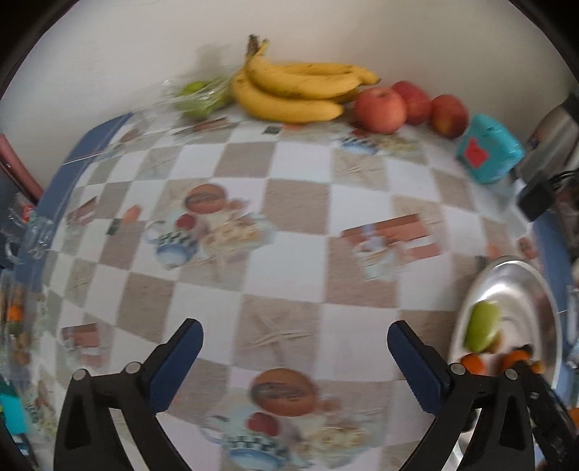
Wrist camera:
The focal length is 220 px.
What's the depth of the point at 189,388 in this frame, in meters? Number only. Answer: 0.145
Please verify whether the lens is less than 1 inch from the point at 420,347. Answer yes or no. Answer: No.
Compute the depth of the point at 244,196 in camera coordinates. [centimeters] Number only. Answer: 21.8
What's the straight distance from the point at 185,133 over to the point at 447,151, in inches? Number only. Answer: 15.9
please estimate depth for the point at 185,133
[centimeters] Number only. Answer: 27.3
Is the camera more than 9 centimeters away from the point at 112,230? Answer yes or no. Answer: Yes.
